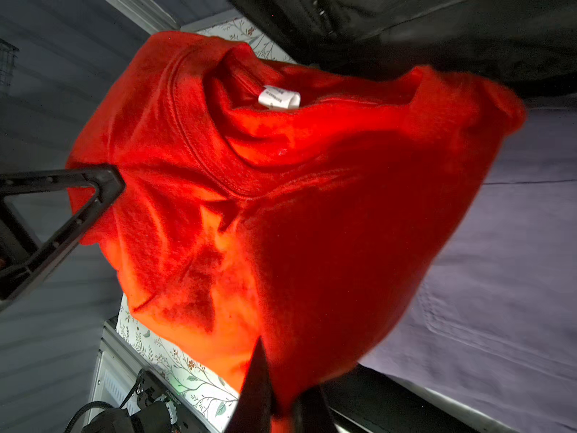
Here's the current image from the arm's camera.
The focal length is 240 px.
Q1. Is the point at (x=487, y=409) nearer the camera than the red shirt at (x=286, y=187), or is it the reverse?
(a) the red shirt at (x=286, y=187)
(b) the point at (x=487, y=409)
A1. a

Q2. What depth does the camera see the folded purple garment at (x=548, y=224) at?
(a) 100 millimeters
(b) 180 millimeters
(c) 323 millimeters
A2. b

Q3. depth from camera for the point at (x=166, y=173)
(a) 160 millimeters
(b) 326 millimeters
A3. a

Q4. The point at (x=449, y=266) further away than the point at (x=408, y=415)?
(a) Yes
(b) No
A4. a

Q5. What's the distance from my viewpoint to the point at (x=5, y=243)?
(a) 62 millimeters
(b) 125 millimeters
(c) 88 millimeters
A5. b

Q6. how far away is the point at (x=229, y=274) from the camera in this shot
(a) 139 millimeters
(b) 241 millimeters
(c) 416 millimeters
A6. a

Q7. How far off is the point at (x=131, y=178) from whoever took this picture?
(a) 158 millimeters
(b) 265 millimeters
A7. a

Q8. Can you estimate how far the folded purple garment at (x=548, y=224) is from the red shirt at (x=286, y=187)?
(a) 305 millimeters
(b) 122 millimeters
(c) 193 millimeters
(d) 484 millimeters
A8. c

